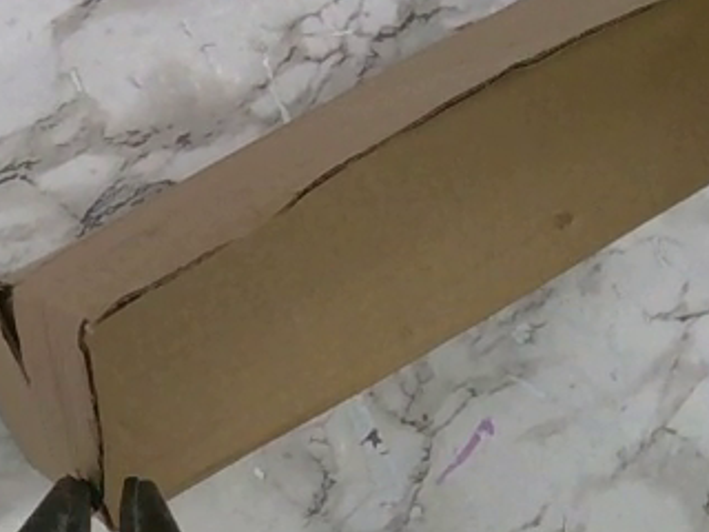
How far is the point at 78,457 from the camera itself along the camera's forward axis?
16.5cm

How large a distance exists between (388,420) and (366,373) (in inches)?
4.25

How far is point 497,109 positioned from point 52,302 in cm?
10.0

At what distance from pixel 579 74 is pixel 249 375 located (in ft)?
0.314

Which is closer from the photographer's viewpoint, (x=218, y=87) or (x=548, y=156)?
(x=548, y=156)

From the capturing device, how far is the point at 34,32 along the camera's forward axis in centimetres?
25.6

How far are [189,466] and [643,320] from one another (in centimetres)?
21.3

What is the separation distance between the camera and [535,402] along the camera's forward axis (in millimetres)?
326

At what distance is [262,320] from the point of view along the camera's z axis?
0.594ft

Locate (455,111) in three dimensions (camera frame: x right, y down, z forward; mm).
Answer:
(18, -30, 204)

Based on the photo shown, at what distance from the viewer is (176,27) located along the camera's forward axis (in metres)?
0.275

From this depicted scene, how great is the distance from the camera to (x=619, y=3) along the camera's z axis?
0.716ft

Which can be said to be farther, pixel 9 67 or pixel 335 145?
pixel 9 67

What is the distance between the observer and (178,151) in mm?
274

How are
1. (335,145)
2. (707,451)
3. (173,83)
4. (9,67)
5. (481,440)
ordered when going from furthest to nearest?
(707,451)
(481,440)
(173,83)
(9,67)
(335,145)

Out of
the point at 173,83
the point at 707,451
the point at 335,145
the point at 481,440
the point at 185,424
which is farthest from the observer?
the point at 707,451

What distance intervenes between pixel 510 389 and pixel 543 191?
120 millimetres

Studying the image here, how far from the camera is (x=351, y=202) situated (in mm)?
192

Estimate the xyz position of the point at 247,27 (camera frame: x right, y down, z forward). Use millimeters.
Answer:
(-32, -68, 285)

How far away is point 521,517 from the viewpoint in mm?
322

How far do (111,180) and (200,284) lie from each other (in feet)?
0.334

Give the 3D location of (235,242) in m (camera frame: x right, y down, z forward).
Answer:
(-0.022, -0.004, 0.178)
